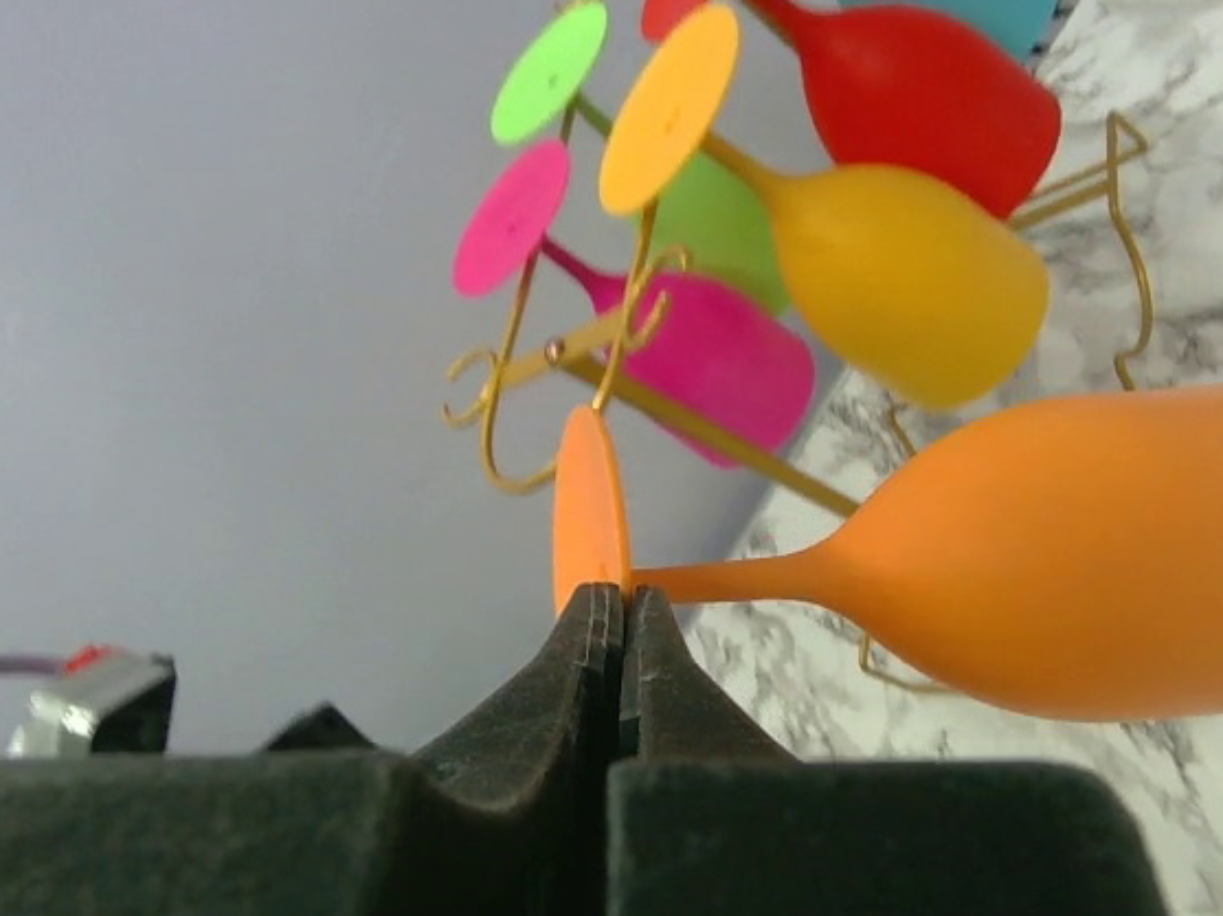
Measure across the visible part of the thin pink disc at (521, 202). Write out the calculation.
True size ≈ 7.4 cm
Edge pixels: (469, 295), (557, 140)
Size in the image = √((557 - 469)² + (295 - 140)²) = 178 px
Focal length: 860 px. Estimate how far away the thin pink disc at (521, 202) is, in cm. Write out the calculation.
Depth = focal length × true size / size in the image = 860 × 7.4 / 178 = 35.8 cm
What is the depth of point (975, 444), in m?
0.157
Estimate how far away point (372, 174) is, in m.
0.535
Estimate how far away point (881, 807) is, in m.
0.032
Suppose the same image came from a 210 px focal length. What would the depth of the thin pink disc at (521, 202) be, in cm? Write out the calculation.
Depth = focal length × true size / size in the image = 210 × 7.4 / 178 = 8.7 cm
